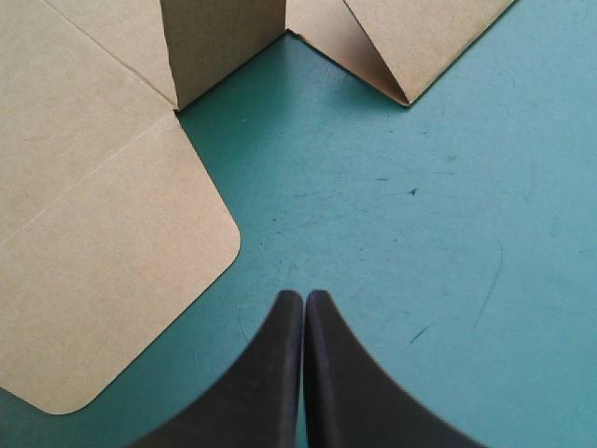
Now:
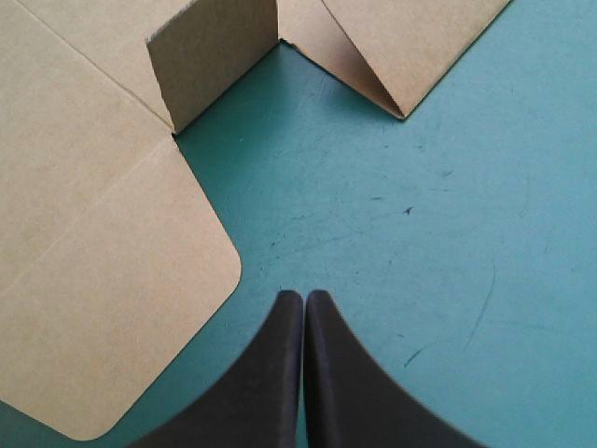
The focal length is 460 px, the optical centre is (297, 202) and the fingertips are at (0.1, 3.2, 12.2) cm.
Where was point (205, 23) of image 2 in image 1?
out of view
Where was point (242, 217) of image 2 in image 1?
[242, 192]
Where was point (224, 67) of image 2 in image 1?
[232, 46]
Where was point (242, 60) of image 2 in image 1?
[249, 42]
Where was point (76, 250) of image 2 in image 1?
[67, 218]
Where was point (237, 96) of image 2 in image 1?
[242, 79]
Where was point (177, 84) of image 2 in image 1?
[186, 52]
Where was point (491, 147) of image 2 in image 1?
[495, 135]
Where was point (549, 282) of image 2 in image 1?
[558, 263]
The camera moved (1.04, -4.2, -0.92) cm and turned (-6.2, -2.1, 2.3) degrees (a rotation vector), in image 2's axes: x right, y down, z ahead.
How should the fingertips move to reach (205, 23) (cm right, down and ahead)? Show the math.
Same point in image 1: out of view, so can't triangulate
Depth: about 23.6 cm
Right of the camera = (x - centre x) * depth / focal length = (205 - 297) * 23.6 / 460 = -4.7 cm
Down from the camera = (y - centre y) * depth / focal length = (23 - 202) * 23.6 / 460 = -9.2 cm
From the fingertips = (right, down, depth) - fingertips = (-4.7, -9.2, 23.6) - (0.1, 3.2, 12.2) = (-4.8, -12.4, 11.4) cm
Is that point where the fingertips would close? no
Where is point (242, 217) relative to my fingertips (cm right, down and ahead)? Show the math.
Same point in image 1: (242, 192)
Lens distortion: small
Corrected for the turn = (242, 192) rotated by (6.2, 2.1, -2.3) degrees = (257, 144)
Disparity in y = 144 - 217 = -73 px
Pixels from centre = 144 - 202 = -58 px
Depth = (focal length * move down - pixels from centre * move ahead) / disparity = (460 * (-4.2) - (-58) * (-0.92)) / (-73) = (-1932 - 53.36) / (-73) = -1985.36 / (-73) = 27.2 cm
Right of the camera = (x - centre x) * depth / focal length = (242 - 297) * 27.2 / 460 = -3.3 cm
Down from the camera = (y - centre y) * depth / focal length = (217 - 202) * 27.2 / 460 = 0.9 cm
From the fingertips = (right, down, depth) - fingertips = (-3.3, 0.9, 27.2) - (0.1, 3.2, 12.2) = (-3.4, -2.3, 15.0) cm
Is that point where the fingertips would close? no
